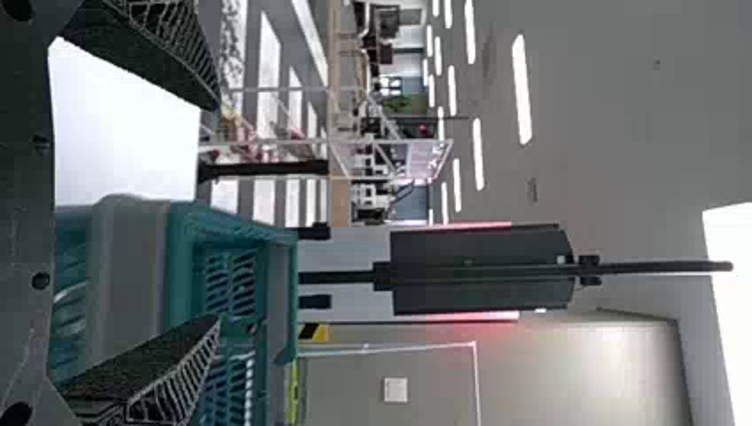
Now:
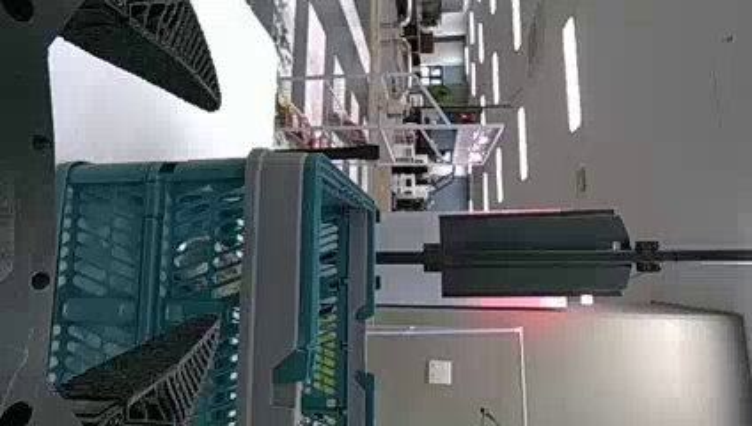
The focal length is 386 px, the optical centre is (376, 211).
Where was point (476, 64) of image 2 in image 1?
[434, 77]
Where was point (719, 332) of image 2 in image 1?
[658, 339]
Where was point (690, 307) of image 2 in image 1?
[632, 314]
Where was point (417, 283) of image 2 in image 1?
[368, 302]
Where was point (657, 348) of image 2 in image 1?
[602, 356]
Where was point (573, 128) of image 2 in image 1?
[524, 141]
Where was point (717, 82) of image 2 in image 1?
[649, 101]
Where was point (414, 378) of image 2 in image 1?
[369, 398]
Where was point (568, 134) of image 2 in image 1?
[519, 146]
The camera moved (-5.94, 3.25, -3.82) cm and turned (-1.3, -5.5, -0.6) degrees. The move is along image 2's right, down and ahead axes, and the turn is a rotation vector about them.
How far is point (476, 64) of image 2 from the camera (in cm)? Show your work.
In image 1: (434, 77)
Lens distortion: small
Without the rotation = (434, 77) rotated by (1.3, 5.5, 0.6) degrees = (475, 65)
Shift in x = 475 - 476 = -1 px, too small to triangulate
Depth by eye ≈ 657.7 cm
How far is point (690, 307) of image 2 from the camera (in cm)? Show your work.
In image 1: (632, 314)
Lens distortion: small
Without the rotation = (632, 314) rotated by (1.3, 5.5, 0.6) degrees = (686, 315)
Shift in y = 315 - 307 = 8 px, too small to triangulate
Depth by eye ≈ 226.1 cm
